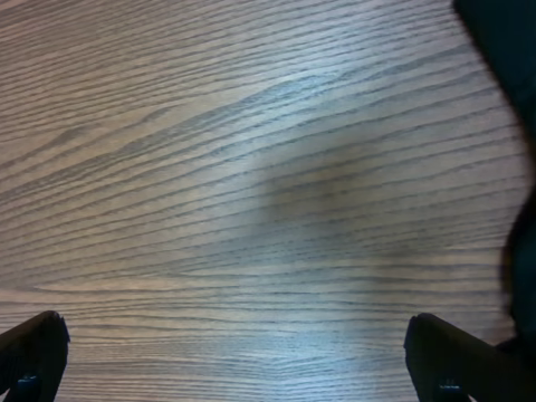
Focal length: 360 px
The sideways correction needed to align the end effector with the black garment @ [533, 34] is 15.3 centimetres to the right.
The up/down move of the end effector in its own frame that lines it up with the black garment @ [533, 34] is 7.2 centimetres up.
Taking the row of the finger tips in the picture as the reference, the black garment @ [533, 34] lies above it.
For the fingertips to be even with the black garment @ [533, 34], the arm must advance 13.4 centimetres.
